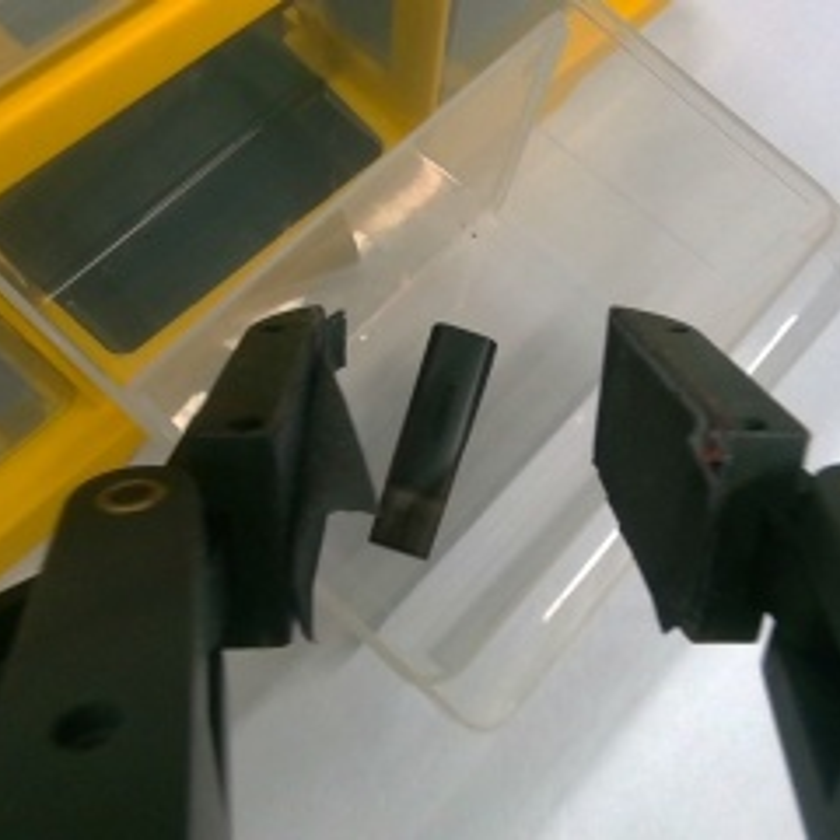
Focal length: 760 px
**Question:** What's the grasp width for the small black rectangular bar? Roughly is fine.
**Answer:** 17mm

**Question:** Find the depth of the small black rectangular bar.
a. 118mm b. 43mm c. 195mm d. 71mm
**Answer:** c

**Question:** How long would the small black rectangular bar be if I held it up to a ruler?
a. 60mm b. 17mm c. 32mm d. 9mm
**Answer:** a

